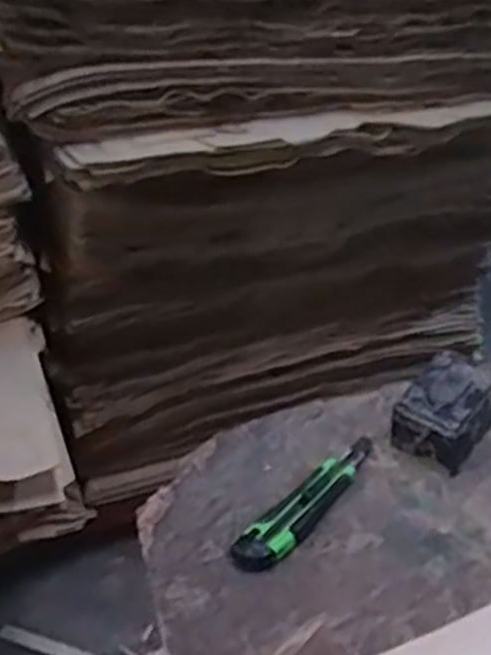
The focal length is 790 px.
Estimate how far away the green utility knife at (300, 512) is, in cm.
74.6
